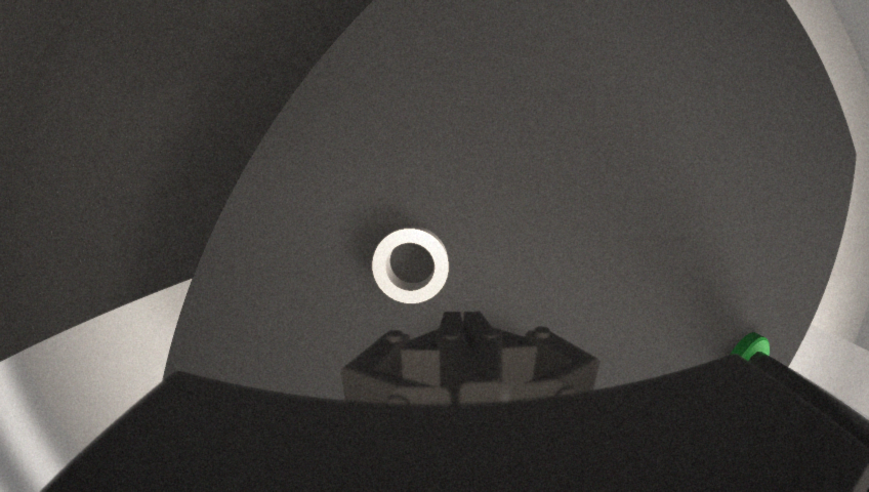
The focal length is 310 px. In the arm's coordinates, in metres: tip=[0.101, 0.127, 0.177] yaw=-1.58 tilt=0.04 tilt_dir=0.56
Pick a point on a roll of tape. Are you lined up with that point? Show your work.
Roll of tape: pixel (401, 286)
Where the gripper would land: (450, 269)
Gap right in the picture ≈ -0.033 m
Gap up in the picture ≈ -0.009 m
Picture right, in the arm's axes = (cos(yaw), sin(yaw)) = (cos(-1.58), sin(-1.58)) = (-0.009, -1.000)
Picture up, in the arm's axes = (-sin(yaw), cos(yaw)) = (1.000, -0.009)
Move = gap right × picture right + gap up × picture up = -0.033 × (-0.009, -1.000) + (-0.009) × (1.000, -0.009) = (-0.009, 0.033) m
Goal = tip + move = (0.101, 0.127) + (-0.009, 0.033) = (0.092, 0.160) m
Distance to move = √((-0.009)² + 0.033²) = 0.034 m
Lined up (within 0.02 m)? 0.034 ≥ 0.02, so no
